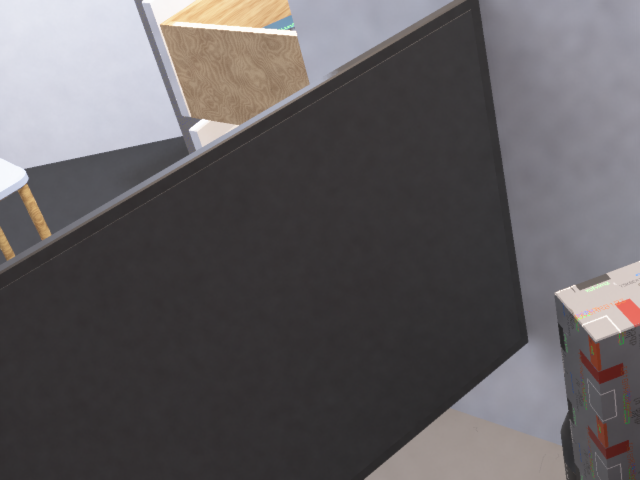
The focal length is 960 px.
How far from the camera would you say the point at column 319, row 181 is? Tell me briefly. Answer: 639 mm.
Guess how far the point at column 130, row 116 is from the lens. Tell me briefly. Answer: Looks like 3355 mm.
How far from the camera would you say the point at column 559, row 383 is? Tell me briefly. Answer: 874 mm, roughly.
